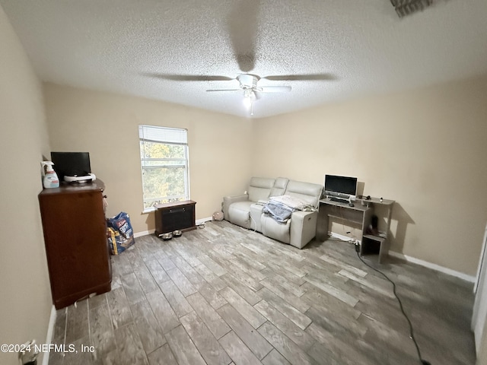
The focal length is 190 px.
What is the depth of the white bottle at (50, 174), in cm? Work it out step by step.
Opposite edges: (49, 160), (51, 188)
True span ≈ 28.2 cm
Span in pixels = √((51 - 49)² + (188 - 160)²) = 28 px
Depth = focal length × true span / span in pixels = 190 × 28.2 / 28 = 191.4 cm
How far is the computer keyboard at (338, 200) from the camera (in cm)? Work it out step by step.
Opposite edges: (329, 198), (349, 202)
True span ≈ 34.3 cm
Span in pixels = √((349 - 329)² + (202 - 198)²) = 20 px
Depth = focal length × true span / span in pixels = 190 × 34.3 / 20 = 325.8 cm
